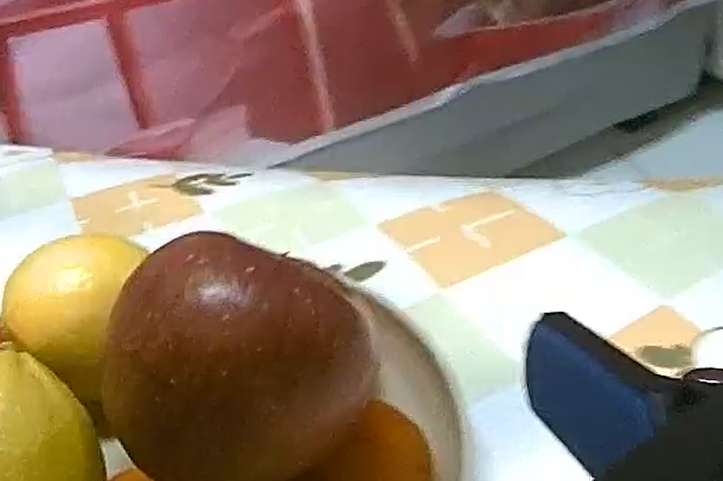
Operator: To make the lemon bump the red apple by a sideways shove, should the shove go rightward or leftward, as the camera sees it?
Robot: Rightward.
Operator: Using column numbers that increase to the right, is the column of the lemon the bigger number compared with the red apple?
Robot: No.
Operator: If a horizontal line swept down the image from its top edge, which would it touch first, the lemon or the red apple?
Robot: The red apple.
